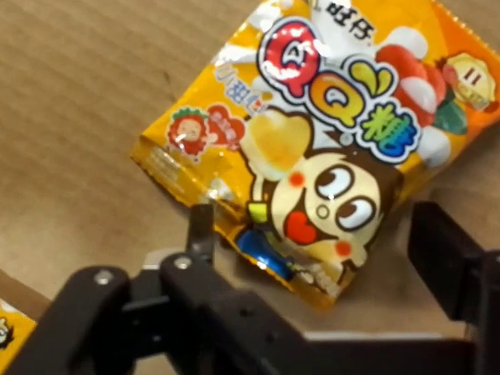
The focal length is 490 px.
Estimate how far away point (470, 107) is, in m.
0.163
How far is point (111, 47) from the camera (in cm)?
17.6
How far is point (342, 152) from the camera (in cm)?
16.1
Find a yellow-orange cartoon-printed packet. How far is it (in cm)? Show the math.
Pixel: (345, 95)
Edge pixels: (223, 234), (437, 3)
Size in pixels = sqrt((437 - 223)^2 + (234 - 3)^2) = 315 px
Real size ≈ 10.9 cm
Depth = focal length * real size / size in pixels = 490 * 10.9 / 315 = 17.0 cm
